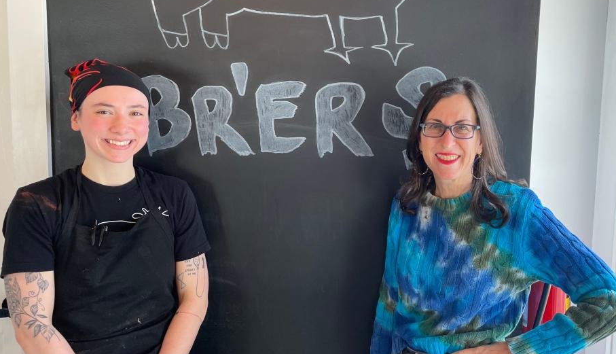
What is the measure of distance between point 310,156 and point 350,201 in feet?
0.75

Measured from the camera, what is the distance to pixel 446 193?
4.67 feet

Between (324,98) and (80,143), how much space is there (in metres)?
0.91

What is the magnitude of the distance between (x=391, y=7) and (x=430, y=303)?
1.02 meters

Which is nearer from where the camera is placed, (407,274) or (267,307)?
(407,274)

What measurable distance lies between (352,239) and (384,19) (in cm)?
81

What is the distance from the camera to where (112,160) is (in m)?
1.34

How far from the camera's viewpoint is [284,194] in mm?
1669

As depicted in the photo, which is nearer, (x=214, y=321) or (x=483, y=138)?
(x=483, y=138)

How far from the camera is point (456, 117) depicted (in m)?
1.34

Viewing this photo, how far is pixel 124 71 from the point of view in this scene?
4.58 ft

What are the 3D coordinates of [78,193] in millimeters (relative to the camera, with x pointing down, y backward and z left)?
(50, -1353, 698)

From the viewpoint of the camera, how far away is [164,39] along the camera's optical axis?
160cm

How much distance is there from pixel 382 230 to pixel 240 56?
2.72 feet

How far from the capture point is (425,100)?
4.61 ft

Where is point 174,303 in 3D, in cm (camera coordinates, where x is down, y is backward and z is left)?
(41, -146, 44)

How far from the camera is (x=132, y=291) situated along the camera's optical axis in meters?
1.34

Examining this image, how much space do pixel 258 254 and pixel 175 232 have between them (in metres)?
0.36

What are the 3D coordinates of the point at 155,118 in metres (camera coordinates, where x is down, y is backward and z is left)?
(-0.21, -1.63, 0.56)

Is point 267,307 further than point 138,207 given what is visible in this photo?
Yes

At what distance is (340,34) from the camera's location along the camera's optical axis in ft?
5.26
